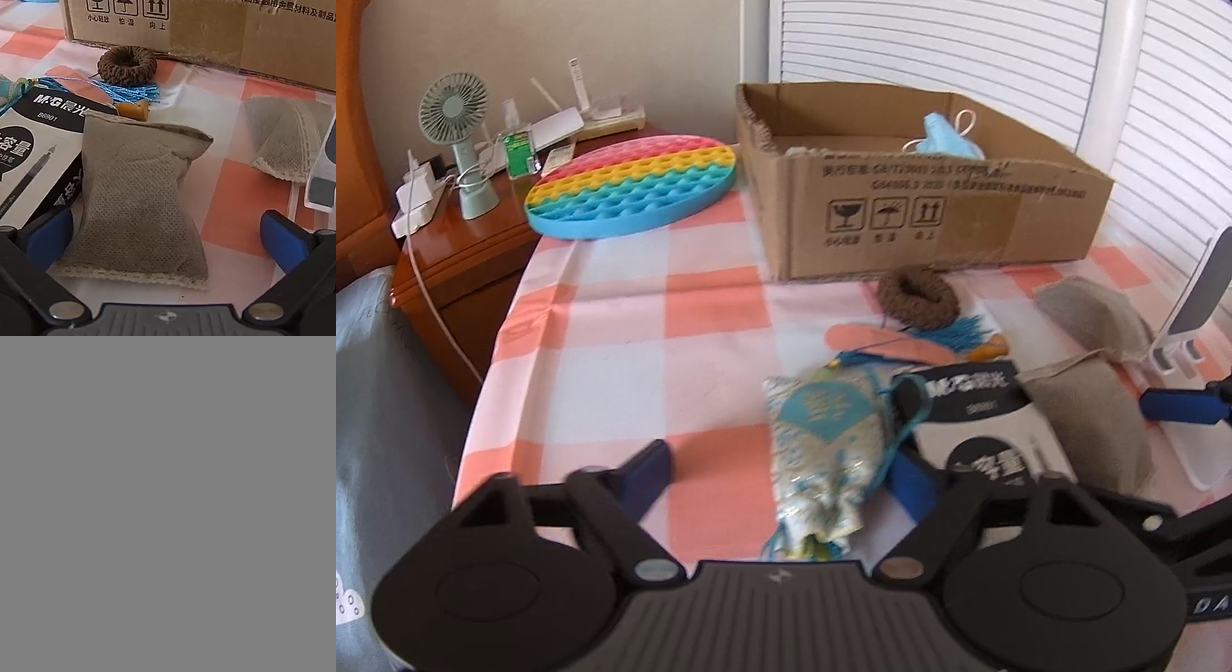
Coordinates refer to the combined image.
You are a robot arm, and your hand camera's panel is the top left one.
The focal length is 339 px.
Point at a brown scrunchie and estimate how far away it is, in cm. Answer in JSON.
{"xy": [127, 66], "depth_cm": 25.3}
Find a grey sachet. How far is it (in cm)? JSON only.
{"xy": [136, 196], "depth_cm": 14.2}
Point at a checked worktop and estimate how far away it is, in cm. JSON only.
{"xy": [238, 200], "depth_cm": 17.1}
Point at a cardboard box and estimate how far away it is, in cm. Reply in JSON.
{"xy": [211, 14], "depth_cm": 22.8}
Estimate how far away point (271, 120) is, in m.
0.188
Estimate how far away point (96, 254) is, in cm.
13.2
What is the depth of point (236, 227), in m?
0.159
